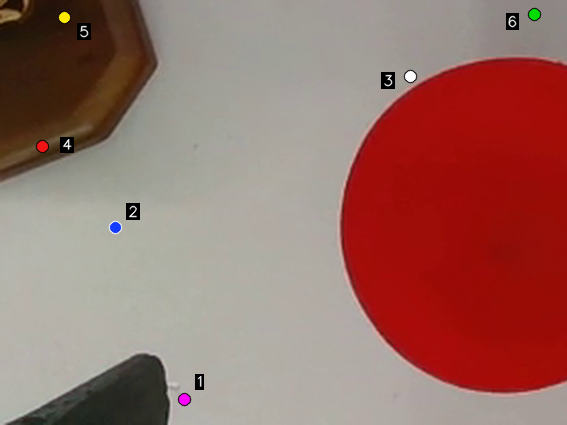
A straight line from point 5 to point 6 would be 223 mm long.
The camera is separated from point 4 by 404 mm.
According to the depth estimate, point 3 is 376 mm from the camera.
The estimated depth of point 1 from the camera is 386 mm.
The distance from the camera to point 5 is 410 mm.
